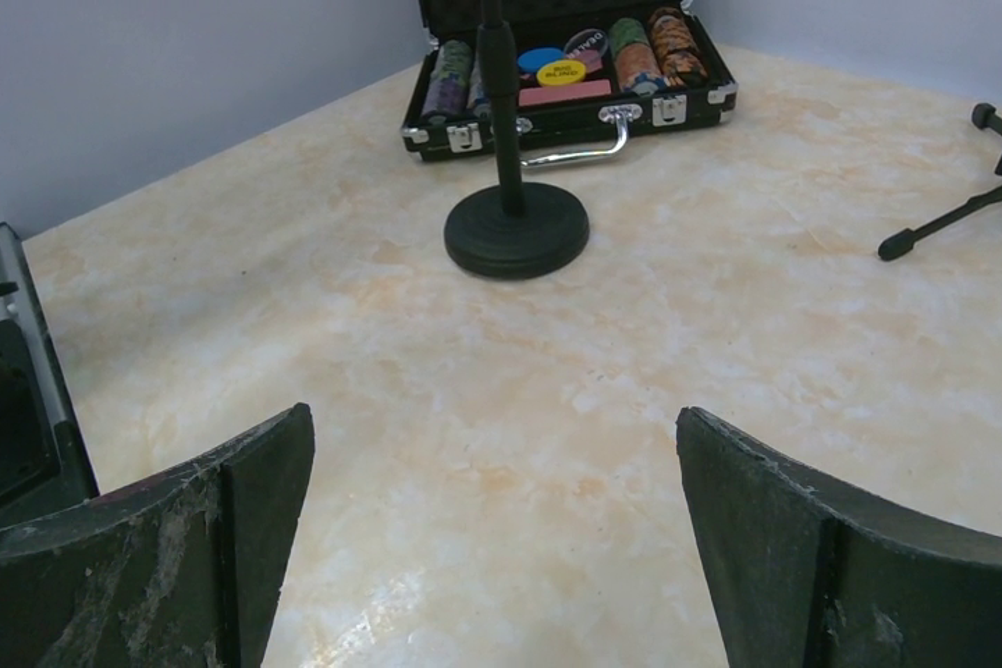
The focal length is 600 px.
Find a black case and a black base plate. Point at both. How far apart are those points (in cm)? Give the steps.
Black case: at (557, 124), depth ≈ 53.4 cm
Black base plate: at (504, 247), depth ≈ 43.3 cm
Offset across the image ≈ 13.2 cm
Depth offset = 53.4 − 43.3 = 10.1 cm
Total distance = √(offset across the image² + depth offset²) = √(13.2² + 10.1²) = 16.6 cm
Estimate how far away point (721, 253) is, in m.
0.42
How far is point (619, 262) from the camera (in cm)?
42.7
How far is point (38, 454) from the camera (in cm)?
36.7
